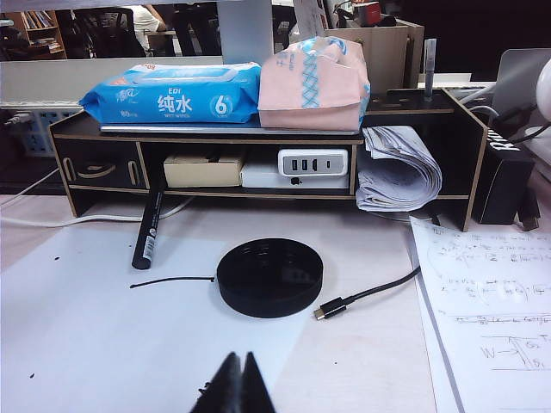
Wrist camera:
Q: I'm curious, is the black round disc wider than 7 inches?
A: nope
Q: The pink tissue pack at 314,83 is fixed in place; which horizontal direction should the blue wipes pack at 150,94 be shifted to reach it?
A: right
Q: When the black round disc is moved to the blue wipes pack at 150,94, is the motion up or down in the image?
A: up
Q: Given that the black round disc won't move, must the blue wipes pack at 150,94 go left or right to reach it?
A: right
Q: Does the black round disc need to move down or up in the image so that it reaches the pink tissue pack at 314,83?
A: up
